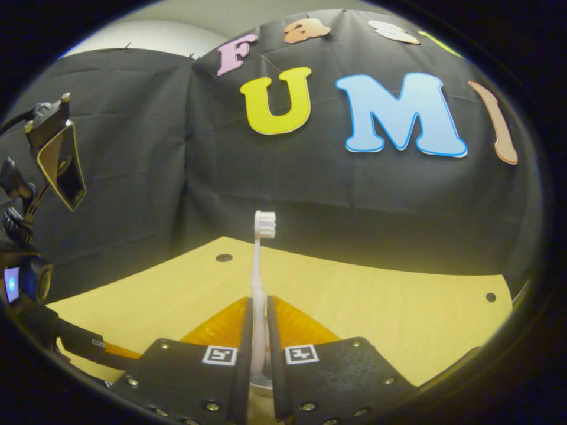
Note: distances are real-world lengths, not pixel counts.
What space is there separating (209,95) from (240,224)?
0.83m

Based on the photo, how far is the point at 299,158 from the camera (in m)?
0.62

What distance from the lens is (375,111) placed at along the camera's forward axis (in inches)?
17.32

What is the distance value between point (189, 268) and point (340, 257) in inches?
18.55

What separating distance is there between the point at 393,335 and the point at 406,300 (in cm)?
13.0

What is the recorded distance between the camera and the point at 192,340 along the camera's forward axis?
6.8cm

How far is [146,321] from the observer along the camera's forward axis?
0.23 m

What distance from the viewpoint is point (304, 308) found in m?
0.34

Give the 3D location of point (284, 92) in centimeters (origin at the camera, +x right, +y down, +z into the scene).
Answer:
(2.0, -52.1, 59.5)

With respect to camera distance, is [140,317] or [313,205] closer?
[140,317]

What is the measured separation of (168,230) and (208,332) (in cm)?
95.9

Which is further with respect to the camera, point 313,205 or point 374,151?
point 313,205

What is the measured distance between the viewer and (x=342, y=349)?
0.06 meters

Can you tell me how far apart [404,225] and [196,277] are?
1.931ft

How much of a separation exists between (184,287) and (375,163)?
0.63m

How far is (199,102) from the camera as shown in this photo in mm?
817

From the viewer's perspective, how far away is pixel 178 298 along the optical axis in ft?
1.07

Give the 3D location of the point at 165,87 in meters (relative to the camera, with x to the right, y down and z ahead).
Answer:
(-0.620, -0.812, 0.669)

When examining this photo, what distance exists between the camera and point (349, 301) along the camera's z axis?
35.7 cm

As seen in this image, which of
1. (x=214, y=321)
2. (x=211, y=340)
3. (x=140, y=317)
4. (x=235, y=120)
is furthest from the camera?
(x=235, y=120)

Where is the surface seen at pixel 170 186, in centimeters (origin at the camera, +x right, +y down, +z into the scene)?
(-58.0, -16.1, 85.0)

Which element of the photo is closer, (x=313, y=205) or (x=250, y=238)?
(x=313, y=205)

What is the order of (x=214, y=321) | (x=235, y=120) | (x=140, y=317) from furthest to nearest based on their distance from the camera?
(x=235, y=120) > (x=140, y=317) > (x=214, y=321)
